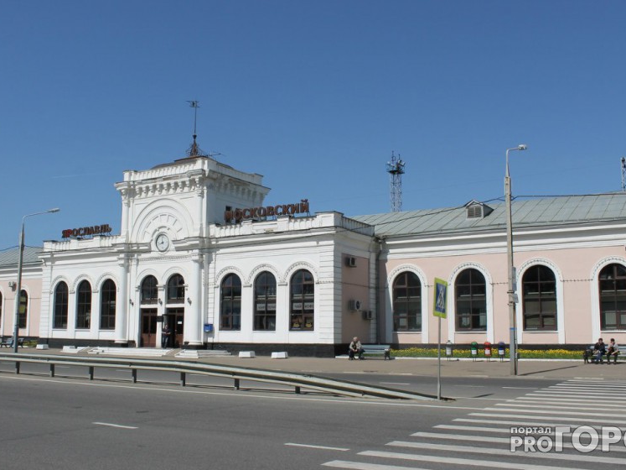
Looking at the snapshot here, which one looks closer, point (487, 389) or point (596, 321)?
point (487, 389)

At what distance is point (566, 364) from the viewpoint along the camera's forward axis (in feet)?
99.1

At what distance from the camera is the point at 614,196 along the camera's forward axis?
38.4 metres

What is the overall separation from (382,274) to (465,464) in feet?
105

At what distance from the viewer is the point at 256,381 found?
2001cm

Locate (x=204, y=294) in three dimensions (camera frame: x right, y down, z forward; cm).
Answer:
(-664, 360, 4159)

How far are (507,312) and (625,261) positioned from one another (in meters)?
6.10

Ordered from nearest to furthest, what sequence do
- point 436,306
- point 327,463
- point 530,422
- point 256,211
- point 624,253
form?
point 327,463 < point 530,422 < point 436,306 < point 624,253 < point 256,211

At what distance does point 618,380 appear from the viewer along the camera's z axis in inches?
889

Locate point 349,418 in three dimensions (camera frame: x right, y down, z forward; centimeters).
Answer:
(68, 339, 1276)

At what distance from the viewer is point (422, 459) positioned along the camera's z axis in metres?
8.90

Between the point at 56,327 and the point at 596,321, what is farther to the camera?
the point at 56,327

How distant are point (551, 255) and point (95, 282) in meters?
29.3

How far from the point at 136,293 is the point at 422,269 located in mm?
18786

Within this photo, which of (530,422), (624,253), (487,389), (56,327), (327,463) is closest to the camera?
(327,463)

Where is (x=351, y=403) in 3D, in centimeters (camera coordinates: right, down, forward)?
(85, 373, 1530)

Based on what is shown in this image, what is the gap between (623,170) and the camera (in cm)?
5078

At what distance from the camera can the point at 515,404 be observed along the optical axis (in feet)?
49.7

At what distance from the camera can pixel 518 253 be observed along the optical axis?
36454mm

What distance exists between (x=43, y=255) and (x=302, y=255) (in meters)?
22.4

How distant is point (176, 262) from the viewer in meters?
43.0

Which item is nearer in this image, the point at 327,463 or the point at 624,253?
the point at 327,463

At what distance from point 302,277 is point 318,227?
9.94 feet
